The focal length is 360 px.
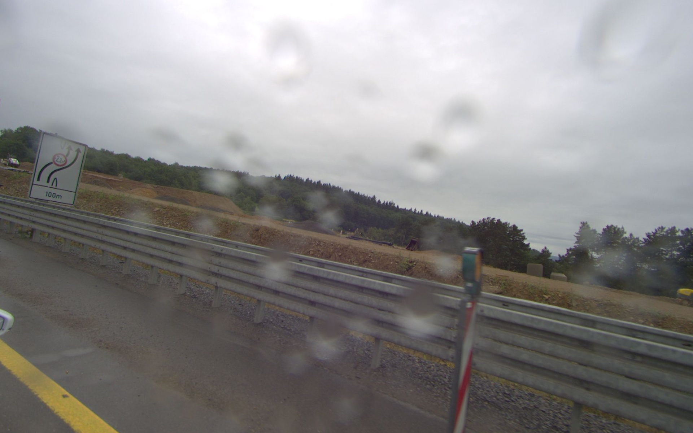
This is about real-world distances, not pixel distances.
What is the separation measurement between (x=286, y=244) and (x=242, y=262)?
33.3ft

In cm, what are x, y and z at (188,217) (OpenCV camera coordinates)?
(-881, -47, 1970)

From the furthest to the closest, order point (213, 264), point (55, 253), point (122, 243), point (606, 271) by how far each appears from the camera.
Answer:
point (606, 271) → point (55, 253) → point (122, 243) → point (213, 264)

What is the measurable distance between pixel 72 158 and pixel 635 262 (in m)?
81.2

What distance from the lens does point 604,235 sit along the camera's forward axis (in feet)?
236

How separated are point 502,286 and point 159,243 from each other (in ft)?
30.6

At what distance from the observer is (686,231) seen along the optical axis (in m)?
63.8

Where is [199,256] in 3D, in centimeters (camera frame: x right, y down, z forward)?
(-248, 48, 594)

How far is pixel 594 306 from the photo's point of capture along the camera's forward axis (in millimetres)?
9361

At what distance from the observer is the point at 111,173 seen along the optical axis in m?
12.1

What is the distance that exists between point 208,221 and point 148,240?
11.4 meters

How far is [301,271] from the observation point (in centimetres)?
476

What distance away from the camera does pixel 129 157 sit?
12.4 metres

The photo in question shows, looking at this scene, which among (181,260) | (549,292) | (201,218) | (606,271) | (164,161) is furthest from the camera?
(606,271)

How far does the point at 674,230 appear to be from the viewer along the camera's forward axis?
64.0 meters

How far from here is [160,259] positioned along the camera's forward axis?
6671 millimetres

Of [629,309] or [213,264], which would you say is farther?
[629,309]

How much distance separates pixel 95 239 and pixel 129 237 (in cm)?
161

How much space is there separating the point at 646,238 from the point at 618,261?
8454 millimetres

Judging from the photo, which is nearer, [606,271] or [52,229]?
[52,229]

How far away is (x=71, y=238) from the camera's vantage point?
853 centimetres

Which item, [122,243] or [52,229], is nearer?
[122,243]

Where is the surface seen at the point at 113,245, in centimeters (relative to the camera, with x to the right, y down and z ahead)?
(-507, 39, 768)
